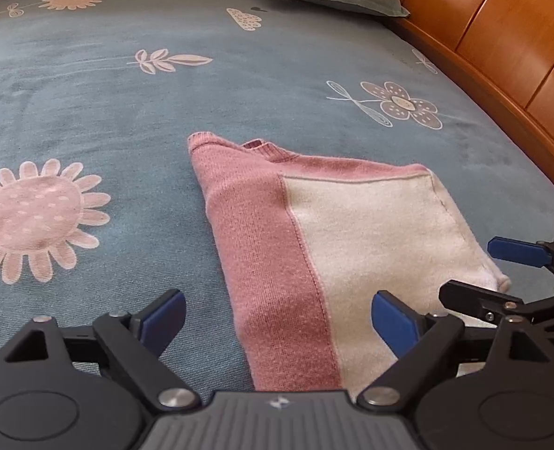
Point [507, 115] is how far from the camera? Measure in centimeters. 65.4 cm
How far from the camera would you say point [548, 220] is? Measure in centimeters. 46.4 cm
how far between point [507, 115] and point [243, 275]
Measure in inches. 29.9 in
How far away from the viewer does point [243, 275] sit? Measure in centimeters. 22.5 cm
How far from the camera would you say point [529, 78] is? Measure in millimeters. 592 mm
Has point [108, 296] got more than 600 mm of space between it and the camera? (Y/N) N
